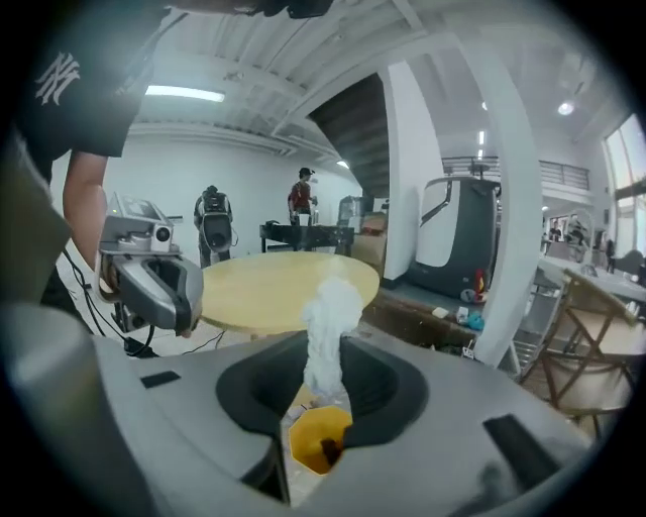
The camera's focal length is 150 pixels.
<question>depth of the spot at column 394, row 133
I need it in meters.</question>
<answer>1.069</answer>
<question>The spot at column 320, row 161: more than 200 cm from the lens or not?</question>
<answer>yes</answer>
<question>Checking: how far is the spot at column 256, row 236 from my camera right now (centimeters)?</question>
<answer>317.6</answer>
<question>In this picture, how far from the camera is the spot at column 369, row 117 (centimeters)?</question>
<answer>173.4</answer>
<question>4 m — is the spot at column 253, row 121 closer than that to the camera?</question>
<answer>yes</answer>
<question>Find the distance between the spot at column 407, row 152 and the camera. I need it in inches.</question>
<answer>47.0</answer>
